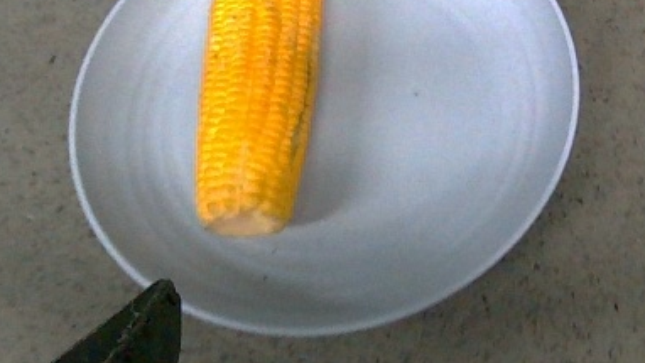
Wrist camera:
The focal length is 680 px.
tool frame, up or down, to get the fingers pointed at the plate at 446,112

Down

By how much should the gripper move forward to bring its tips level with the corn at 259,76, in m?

Around 0.176 meters

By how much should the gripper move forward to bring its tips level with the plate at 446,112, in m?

Around 0.198 meters

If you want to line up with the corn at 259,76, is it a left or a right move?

Left

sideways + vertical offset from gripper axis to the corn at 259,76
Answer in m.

Left: 0.066 meters, then down: 0.044 meters

